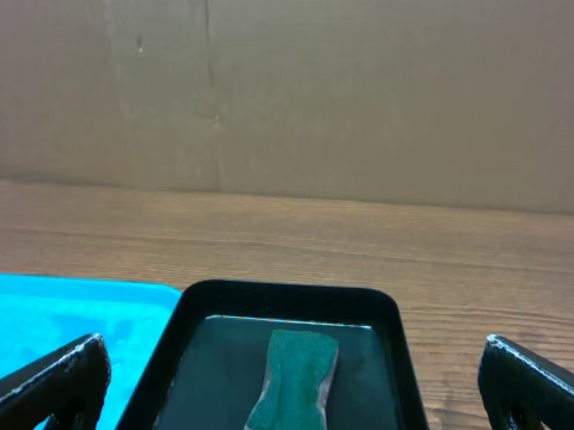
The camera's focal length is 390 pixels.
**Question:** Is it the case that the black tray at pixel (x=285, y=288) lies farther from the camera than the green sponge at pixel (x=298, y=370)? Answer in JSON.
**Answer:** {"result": true}

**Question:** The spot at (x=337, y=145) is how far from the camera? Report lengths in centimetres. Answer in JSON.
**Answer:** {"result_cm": 59.8}

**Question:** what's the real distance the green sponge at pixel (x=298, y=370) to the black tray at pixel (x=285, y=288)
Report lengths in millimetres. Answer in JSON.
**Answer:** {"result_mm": 86}

